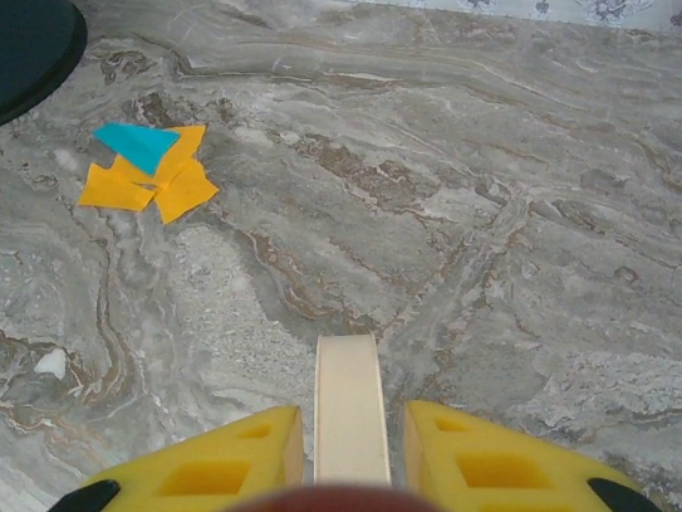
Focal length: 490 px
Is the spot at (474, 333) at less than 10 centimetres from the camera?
No
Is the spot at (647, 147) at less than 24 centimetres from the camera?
No
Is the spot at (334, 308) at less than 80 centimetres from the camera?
Yes
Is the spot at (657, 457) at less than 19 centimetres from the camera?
No
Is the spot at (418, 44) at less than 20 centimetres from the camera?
No
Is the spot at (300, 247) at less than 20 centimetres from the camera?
No
